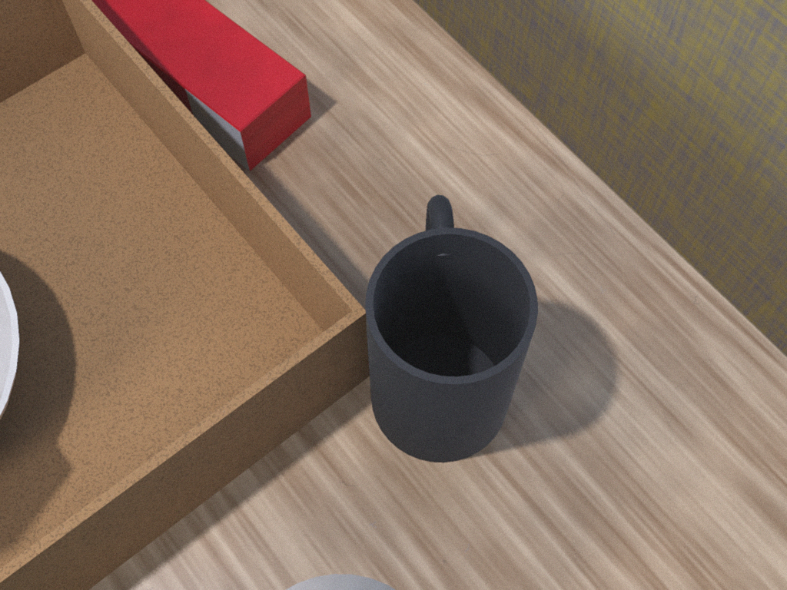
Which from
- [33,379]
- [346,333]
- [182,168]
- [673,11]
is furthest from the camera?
[673,11]

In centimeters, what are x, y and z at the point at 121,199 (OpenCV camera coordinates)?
(-14.4, -5.1, 51.2)

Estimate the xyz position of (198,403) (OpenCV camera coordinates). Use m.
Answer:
(-0.093, 0.052, 0.463)

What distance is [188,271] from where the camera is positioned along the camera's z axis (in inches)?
19.44

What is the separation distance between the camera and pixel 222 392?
0.466 metres

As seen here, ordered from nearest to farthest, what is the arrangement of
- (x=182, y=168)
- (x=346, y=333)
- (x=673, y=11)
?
(x=346, y=333) → (x=182, y=168) → (x=673, y=11)

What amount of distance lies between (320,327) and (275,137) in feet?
0.368

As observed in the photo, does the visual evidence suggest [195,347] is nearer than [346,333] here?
No

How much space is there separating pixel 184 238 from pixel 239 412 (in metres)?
0.142

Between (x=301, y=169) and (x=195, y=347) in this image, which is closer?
(x=195, y=347)

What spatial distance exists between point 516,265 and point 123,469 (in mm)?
209

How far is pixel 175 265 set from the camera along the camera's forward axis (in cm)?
49.5

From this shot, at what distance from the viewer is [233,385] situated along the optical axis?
1.534 ft

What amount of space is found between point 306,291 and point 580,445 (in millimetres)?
149

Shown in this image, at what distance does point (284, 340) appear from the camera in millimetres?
477

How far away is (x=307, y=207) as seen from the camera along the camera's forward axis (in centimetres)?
51.4

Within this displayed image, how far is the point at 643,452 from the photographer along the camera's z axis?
45.6cm

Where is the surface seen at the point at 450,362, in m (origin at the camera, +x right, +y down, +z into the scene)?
(0.028, 0.033, 0.472)

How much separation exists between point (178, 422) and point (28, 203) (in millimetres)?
150

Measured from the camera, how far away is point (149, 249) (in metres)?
0.499

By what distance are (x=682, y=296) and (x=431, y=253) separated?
16.2cm

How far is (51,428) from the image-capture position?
0.458 metres
